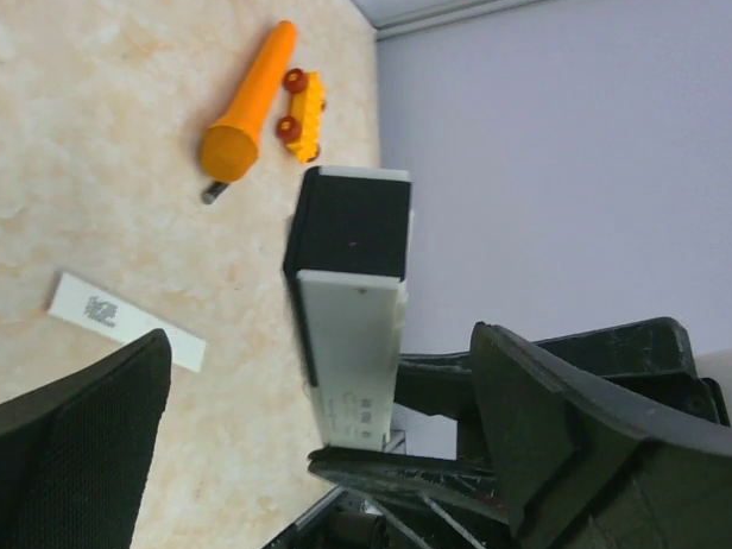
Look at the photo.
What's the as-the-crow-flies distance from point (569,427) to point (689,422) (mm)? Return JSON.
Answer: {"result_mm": 19}
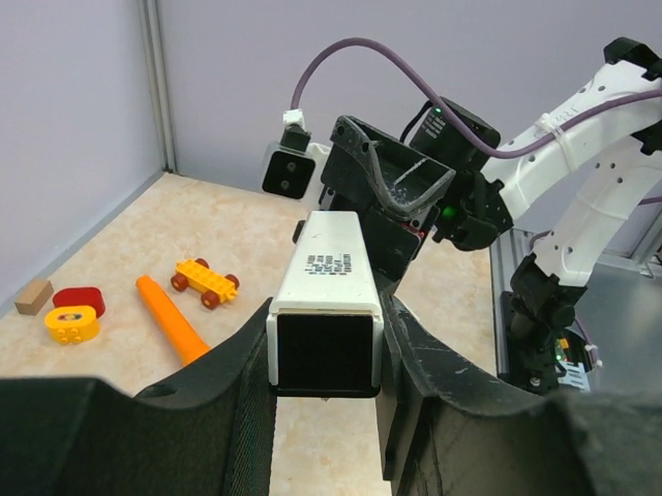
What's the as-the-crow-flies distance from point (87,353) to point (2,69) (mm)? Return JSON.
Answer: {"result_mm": 394}
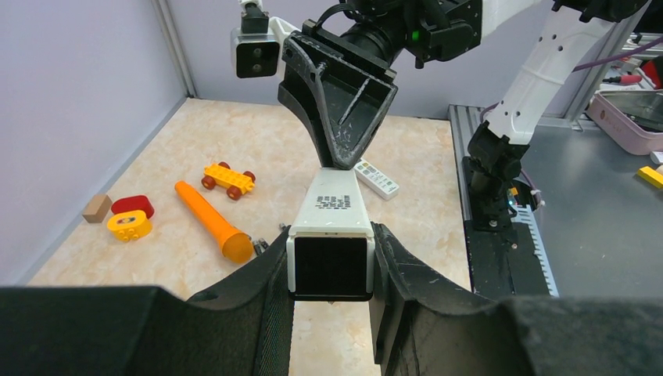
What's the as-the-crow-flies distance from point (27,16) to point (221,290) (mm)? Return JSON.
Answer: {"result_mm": 709}
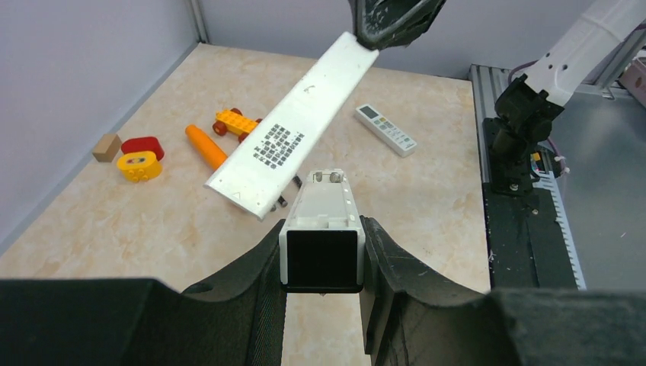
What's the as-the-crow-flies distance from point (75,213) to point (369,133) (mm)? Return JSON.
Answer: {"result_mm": 531}
